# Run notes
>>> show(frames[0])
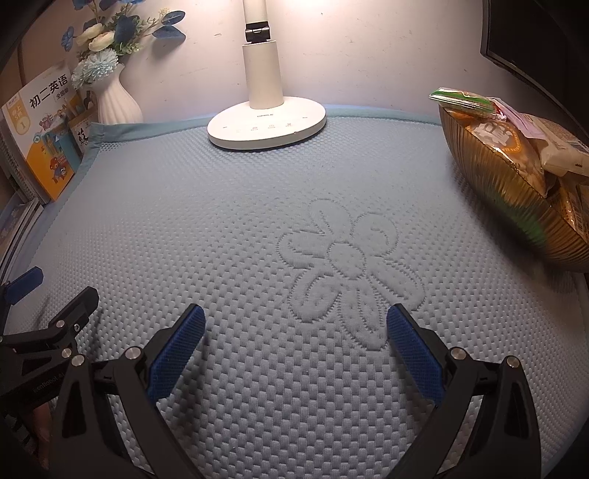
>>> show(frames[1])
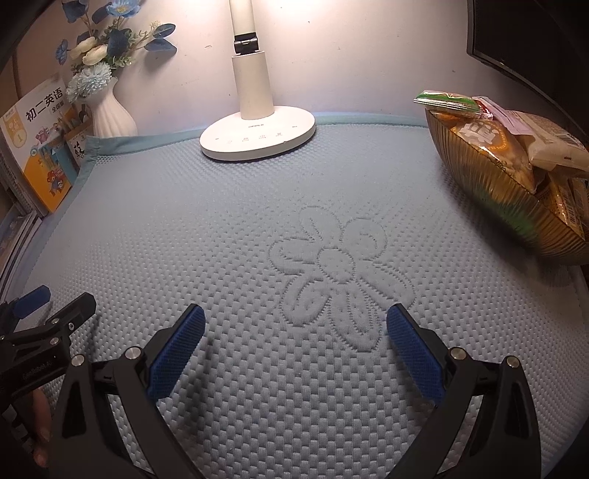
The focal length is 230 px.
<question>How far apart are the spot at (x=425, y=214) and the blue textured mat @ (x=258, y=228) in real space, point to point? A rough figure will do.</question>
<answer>14 centimeters</answer>
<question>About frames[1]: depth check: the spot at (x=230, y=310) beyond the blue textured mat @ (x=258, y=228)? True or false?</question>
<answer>false</answer>
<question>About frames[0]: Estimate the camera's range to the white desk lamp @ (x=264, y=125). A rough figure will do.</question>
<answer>24 centimeters</answer>
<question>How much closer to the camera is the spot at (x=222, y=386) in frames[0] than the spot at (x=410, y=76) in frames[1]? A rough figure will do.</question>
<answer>18 centimeters</answer>
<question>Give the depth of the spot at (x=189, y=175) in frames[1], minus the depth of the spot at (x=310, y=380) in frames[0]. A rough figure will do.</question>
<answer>14 centimeters</answer>
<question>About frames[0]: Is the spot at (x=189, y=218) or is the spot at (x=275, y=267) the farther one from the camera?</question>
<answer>the spot at (x=189, y=218)</answer>
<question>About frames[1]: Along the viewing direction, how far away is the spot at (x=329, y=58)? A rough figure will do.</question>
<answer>27 centimeters</answer>
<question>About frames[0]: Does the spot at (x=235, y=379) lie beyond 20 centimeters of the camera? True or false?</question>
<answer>false</answer>
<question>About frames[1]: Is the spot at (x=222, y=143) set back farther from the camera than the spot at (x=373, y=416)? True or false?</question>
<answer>true</answer>
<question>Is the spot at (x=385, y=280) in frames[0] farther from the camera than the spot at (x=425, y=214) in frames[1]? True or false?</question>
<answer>false</answer>
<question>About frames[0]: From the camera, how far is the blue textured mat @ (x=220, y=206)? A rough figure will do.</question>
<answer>18 centimeters</answer>
